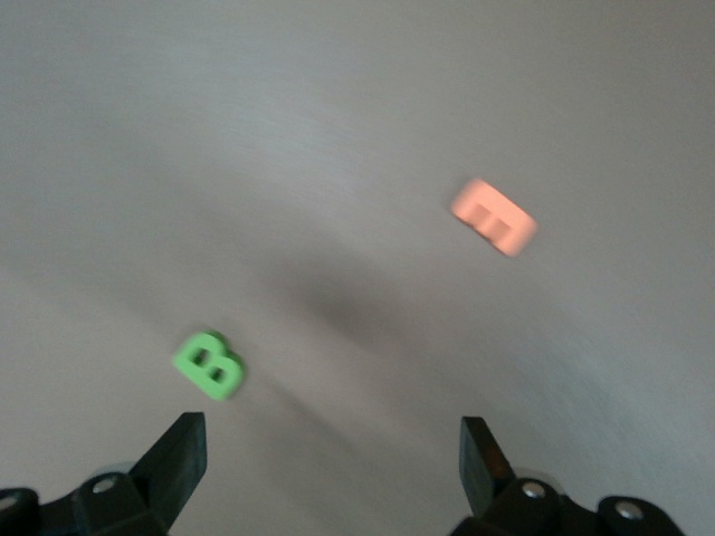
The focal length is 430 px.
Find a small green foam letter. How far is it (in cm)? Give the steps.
Pixel: (205, 360)
Edges: (187, 340), (235, 387)
Span in pixels = √((235 − 187)² + (387 − 340)²) = 67 px
True span ≈ 3.3 cm
Depth = focal length × true span / span in pixels = 430 × 3.3 / 67 = 21.2 cm
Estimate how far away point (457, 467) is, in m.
0.220
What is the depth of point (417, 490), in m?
0.222
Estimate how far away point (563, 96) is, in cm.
20.0
